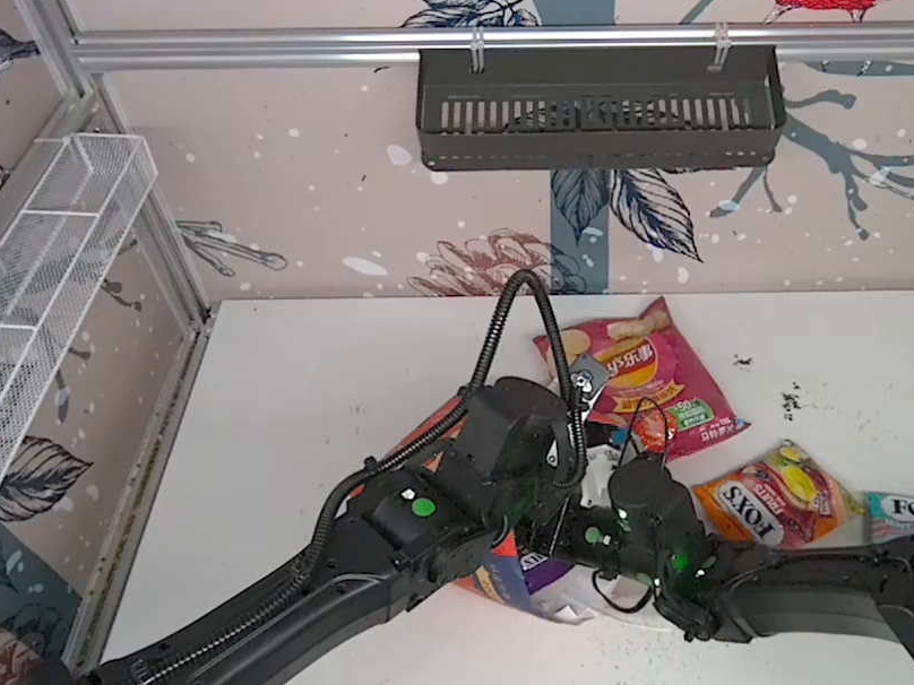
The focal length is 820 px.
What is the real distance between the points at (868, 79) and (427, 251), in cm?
63.5
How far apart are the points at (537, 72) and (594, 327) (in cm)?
35.1
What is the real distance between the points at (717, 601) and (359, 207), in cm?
75.0
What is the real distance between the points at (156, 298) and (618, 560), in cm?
81.2
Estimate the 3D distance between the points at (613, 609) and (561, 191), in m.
0.589
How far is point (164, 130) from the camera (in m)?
1.055
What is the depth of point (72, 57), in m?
0.934
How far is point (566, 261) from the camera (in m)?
1.234
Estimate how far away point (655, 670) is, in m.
0.886
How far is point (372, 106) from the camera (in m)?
1.036
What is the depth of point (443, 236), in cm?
119.4
